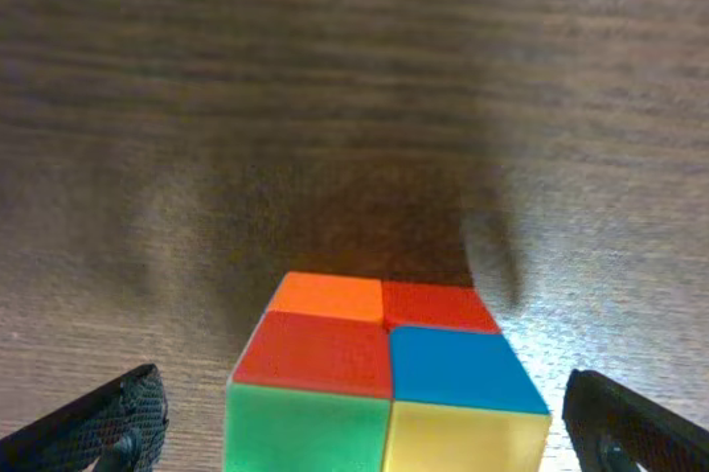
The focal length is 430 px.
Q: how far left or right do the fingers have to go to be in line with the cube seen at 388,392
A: 0.003 metres right.
